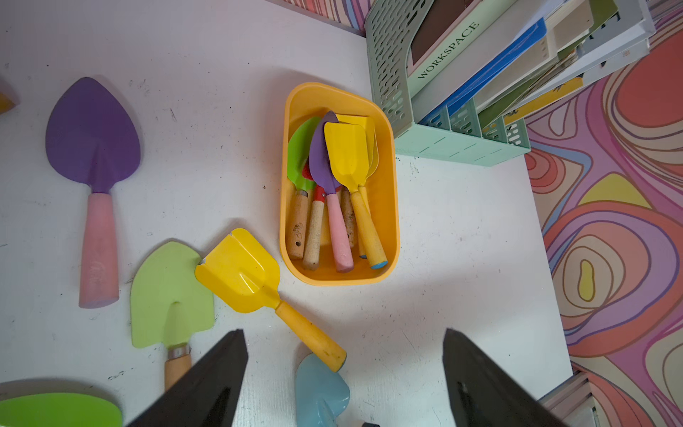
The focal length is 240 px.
Rotate this picture by 180°. Which side is the yellow shovel at column 238, row 270 on relative to the purple shovel at column 91, row 135, left or right?
a) right b) left
b) left
If the yellow shovel at column 238, row 270 were knocked directly away from the purple shovel at column 91, row 135, would it slide toward the left or right edge of the picture?
a) left b) right
b) right
